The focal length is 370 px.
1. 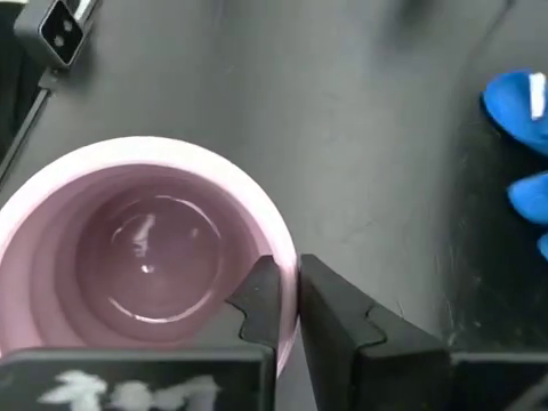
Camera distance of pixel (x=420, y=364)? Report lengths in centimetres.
Approx. 3.9 cm.

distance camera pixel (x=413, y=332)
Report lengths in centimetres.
Approx. 6.2 cm.

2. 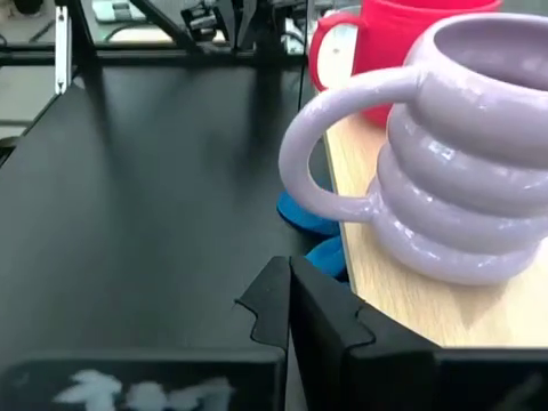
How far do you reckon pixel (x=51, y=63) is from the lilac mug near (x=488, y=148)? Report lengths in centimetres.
Approx. 86.4 cm.

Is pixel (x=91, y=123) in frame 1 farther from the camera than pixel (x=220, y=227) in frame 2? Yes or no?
No.

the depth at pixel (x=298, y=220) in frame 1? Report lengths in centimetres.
Approx. 30.0 cm.

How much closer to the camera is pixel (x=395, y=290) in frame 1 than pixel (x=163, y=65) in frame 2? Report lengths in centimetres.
43.9 cm.

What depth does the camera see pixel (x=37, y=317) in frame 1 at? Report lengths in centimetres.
Approx. 11.7 cm.

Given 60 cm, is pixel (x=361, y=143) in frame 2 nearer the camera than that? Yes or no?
Yes.

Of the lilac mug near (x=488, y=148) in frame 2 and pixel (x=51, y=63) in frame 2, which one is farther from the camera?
Pixel (x=51, y=63) in frame 2.

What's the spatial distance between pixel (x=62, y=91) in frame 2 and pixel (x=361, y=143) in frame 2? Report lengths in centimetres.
Approx. 59.5 cm.

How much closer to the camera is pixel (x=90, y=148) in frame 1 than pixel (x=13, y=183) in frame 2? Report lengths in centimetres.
37.2 cm.

